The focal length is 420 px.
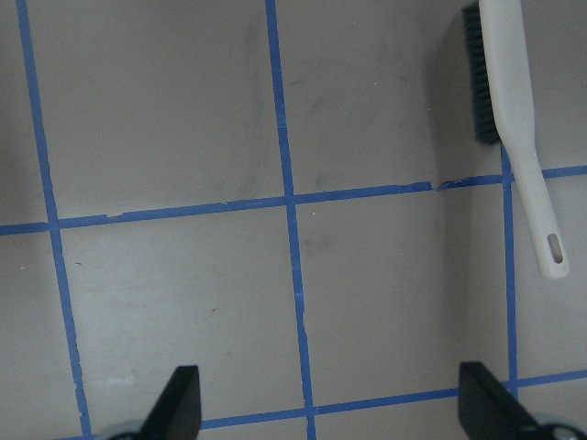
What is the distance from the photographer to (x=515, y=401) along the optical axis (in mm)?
118

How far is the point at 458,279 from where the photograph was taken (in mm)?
472

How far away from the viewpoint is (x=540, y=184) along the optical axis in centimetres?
39.6

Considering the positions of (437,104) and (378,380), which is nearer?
(437,104)

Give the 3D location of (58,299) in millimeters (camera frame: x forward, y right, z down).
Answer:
(444, -253, 86)

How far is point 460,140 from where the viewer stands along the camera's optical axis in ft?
1.50

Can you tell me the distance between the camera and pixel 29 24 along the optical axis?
0.41 m

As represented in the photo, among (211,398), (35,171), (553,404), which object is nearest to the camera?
(35,171)

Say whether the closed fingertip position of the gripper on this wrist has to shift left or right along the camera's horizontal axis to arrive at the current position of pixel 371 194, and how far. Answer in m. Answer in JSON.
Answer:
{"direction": "right", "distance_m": 0.068}

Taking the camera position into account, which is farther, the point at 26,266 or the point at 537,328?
the point at 537,328

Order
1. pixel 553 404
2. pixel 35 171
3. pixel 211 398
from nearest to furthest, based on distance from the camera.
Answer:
pixel 35 171
pixel 211 398
pixel 553 404

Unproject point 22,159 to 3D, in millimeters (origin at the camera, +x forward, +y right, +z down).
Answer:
(426, -279, -58)

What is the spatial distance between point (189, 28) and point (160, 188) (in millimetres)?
163

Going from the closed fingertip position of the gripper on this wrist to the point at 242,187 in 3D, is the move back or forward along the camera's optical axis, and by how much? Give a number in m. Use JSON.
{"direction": "forward", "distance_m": 0.286}

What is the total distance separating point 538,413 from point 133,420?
467mm

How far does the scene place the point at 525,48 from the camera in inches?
15.67

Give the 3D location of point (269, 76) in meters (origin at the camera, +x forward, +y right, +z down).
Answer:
(0.435, -0.031, -0.144)

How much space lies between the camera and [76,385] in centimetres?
45.6

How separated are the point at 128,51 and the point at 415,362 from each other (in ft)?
1.48

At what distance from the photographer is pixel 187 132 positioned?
17.12 inches

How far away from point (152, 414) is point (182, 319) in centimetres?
35.9

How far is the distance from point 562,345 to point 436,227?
0.687 feet

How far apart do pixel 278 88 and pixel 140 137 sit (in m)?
0.15

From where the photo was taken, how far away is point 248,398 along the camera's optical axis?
0.47 metres

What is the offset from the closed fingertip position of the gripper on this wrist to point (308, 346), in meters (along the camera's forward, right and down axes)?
(0.309, 0.000, 0.082)

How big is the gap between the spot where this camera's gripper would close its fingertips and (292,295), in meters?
0.30
